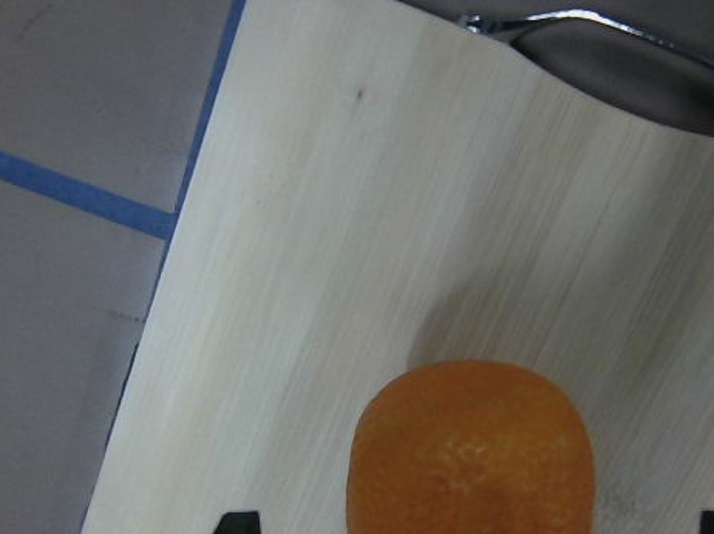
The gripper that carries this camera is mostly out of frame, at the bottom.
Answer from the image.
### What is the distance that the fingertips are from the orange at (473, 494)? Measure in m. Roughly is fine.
The Euclidean distance from the gripper fingertips to the orange at (473, 494) is 0.02m.

